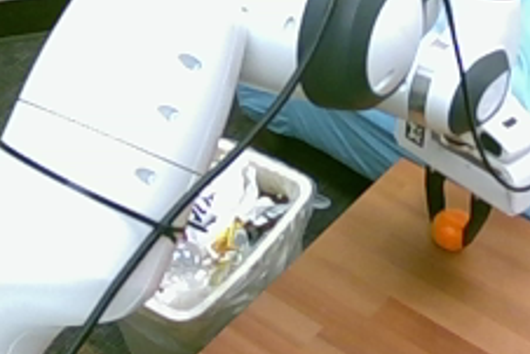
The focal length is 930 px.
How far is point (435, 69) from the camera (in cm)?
93.2
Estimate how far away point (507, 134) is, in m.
1.035
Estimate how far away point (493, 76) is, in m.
0.934
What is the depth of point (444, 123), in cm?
94.7
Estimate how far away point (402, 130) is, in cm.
117.2
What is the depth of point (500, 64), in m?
0.948
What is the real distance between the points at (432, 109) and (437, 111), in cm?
0.5
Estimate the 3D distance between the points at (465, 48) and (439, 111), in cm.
6.9
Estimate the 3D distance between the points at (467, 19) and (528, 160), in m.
0.190
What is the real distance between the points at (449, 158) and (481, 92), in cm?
20.3
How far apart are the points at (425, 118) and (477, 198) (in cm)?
20.3
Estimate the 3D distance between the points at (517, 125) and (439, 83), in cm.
15.8
